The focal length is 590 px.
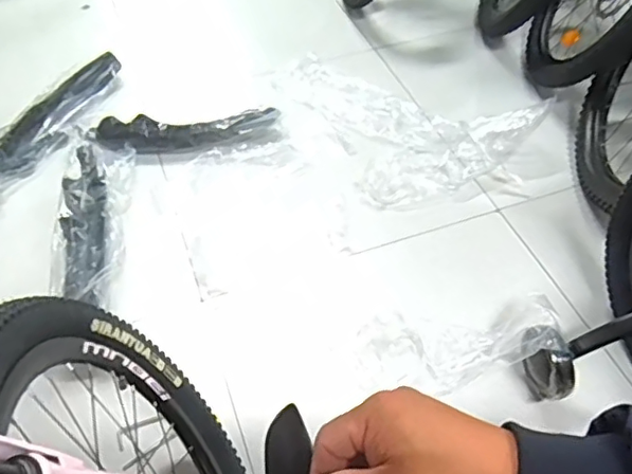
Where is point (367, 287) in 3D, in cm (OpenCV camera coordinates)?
(8.8, 8.6, 100.4)

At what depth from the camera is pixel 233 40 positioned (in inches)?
59.94

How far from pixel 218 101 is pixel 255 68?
0.17 meters

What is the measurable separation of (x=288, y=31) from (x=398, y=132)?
1.605 feet

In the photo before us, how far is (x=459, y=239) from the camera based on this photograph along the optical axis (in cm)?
109.3

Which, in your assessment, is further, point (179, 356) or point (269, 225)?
point (269, 225)

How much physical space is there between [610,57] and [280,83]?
68.2cm

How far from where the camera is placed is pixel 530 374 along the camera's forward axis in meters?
0.89

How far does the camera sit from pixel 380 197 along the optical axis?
1.15 metres

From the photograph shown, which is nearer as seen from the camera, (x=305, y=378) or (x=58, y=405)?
(x=58, y=405)

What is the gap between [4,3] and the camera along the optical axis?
1540 mm

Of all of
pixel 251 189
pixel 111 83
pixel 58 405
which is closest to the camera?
pixel 58 405

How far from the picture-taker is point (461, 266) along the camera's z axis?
3.448 ft

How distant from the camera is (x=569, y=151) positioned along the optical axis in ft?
3.95

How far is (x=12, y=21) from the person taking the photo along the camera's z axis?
4.948 feet

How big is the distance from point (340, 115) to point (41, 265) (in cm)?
66.4

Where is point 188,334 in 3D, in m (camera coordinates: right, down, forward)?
(-0.210, 0.162, 0.976)

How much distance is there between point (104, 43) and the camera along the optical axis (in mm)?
1476

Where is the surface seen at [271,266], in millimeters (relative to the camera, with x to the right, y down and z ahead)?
(-79, 52, 1049)

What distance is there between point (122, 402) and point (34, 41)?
43.49 inches

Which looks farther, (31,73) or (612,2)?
(31,73)

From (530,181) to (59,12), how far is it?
1.26 metres

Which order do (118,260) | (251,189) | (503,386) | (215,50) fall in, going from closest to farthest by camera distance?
(503,386), (118,260), (251,189), (215,50)
